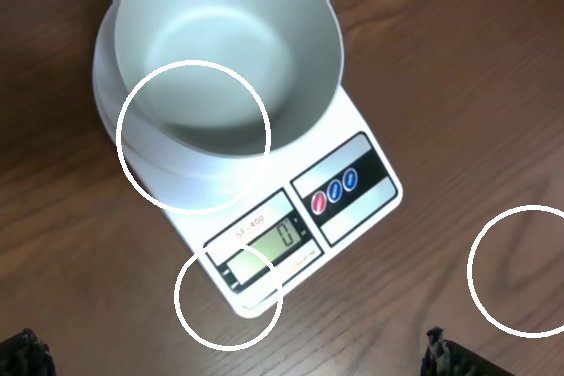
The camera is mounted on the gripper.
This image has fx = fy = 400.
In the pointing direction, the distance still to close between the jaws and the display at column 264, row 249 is 16.0 cm.
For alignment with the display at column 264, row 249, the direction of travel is right.
